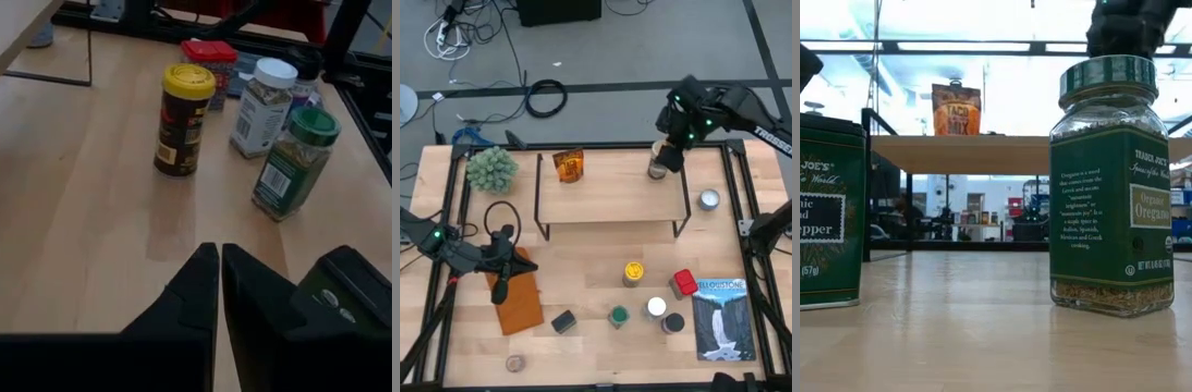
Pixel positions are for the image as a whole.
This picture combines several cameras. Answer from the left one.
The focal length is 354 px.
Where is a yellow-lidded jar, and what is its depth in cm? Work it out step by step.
Position in the image: (185, 118)
Edges: (179, 175), (191, 63)
Span in the image = √((191 − 179)² + (175 − 63)²) = 113 px
Actual span ≈ 11.3 cm
Distance from the camera = focal length × actual span / span in the image = 354 × 11.3 / 113 = 35.4 cm
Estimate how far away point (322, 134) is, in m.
0.29
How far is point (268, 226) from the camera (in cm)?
35.3
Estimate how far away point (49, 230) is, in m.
0.31
